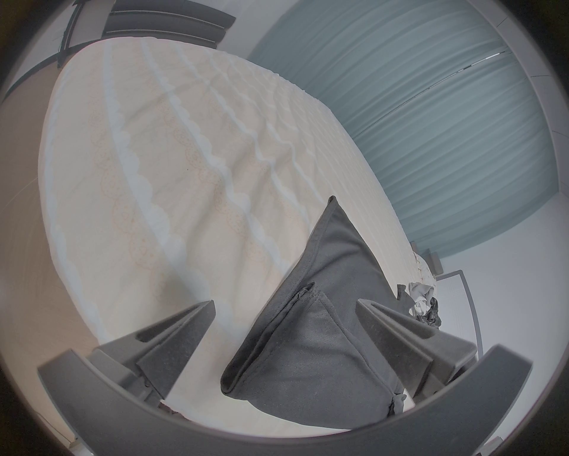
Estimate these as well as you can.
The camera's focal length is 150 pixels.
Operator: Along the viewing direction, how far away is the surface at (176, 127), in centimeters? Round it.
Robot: Looks like 12 centimeters.
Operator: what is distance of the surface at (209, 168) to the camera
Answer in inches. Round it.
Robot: 5 inches or so.
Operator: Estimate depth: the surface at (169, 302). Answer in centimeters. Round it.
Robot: 8 centimeters or so.
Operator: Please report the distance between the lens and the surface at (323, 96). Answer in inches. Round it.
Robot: About 48 inches.
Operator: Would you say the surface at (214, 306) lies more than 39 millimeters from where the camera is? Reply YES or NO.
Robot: YES
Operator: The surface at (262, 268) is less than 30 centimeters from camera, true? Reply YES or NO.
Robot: YES
